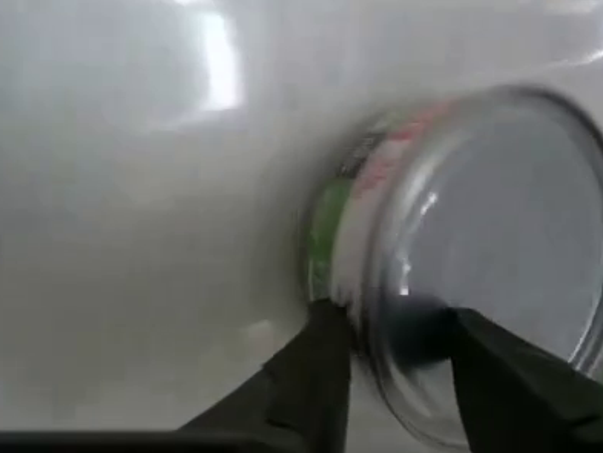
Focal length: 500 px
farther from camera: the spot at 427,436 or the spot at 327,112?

spot at 327,112

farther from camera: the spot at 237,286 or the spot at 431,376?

spot at 237,286

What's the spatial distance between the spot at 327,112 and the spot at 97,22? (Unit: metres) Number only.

0.055

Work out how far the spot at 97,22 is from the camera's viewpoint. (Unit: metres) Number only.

0.106

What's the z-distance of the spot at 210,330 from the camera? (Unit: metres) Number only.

0.124

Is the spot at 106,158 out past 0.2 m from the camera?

No.

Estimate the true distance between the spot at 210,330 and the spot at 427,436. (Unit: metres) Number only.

0.057

